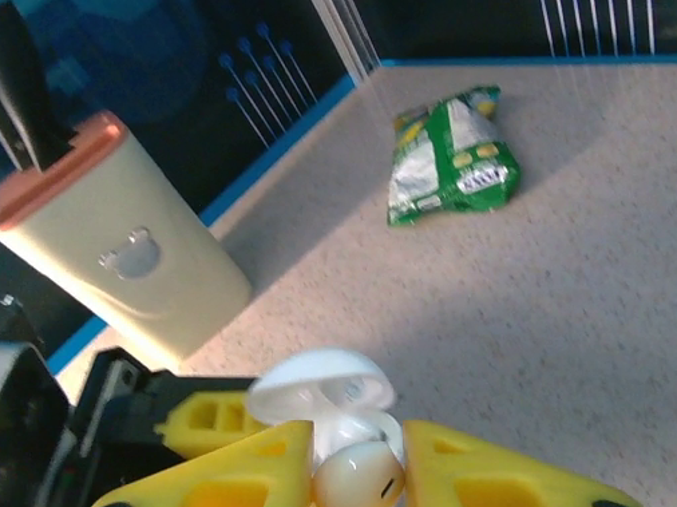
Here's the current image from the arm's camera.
[request] In a Ken Burns effect going from the green snack packet @ [454, 165] to the knife block @ [101, 222], does the view drift left or right?
[reply] left
[request] If a vertical line is drawn on the image halfway between the green snack packet @ [454, 165] and the knife block @ [101, 222], is the knife block @ [101, 222] to its right or left?
[reply] left
